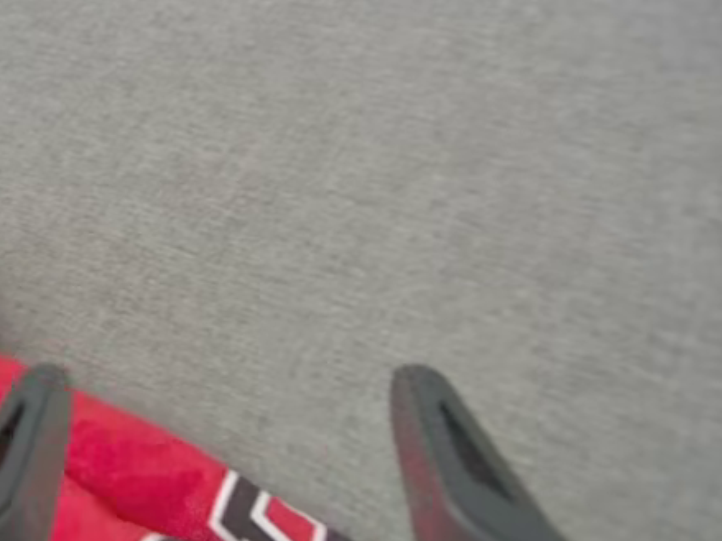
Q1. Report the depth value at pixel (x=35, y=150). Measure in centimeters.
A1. ~25.3 centimeters

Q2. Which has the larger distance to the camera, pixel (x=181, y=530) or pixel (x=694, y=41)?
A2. pixel (x=694, y=41)

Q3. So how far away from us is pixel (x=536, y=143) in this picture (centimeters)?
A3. ~24.1 centimeters

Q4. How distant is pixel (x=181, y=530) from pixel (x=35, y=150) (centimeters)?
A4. ~14.4 centimeters

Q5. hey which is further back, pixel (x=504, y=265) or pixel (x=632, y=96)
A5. pixel (x=632, y=96)

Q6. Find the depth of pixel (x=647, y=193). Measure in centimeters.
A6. ~22.9 centimeters

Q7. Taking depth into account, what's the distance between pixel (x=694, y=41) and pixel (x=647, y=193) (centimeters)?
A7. ~6.4 centimeters

